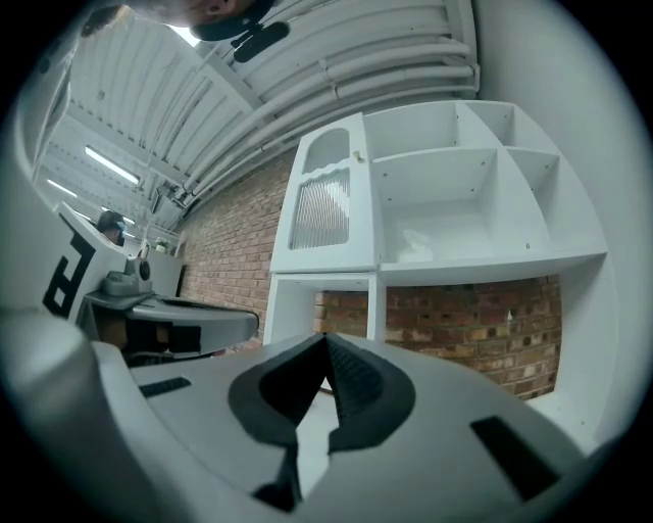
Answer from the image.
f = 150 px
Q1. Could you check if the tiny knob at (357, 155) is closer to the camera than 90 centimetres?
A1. yes

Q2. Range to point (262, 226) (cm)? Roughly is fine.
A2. 104 centimetres

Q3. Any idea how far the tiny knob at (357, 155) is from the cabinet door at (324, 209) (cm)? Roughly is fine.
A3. 18 centimetres

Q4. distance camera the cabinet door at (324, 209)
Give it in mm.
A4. 412 millimetres

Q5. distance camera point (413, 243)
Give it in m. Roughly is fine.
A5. 0.50 metres

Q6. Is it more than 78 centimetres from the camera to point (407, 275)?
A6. no

